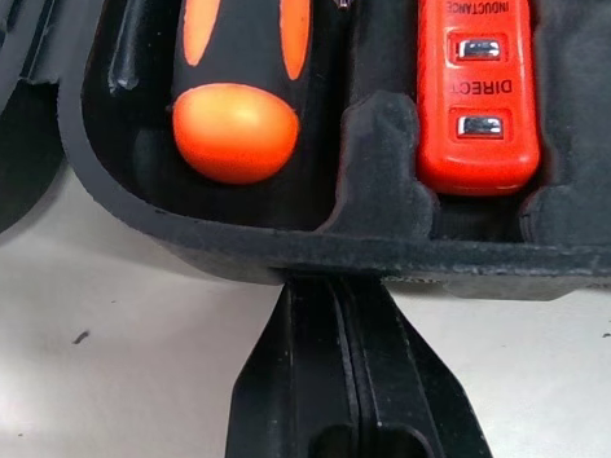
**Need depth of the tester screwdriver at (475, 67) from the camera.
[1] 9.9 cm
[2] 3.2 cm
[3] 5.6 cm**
1

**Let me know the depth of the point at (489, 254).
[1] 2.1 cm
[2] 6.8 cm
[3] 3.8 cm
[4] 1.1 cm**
2

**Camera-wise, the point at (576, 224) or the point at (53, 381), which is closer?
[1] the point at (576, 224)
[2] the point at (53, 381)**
1

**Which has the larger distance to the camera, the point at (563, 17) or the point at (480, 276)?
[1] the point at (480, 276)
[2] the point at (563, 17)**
2

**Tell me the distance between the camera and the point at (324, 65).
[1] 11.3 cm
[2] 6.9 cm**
1

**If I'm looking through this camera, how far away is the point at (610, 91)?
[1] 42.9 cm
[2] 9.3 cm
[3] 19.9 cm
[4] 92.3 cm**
2

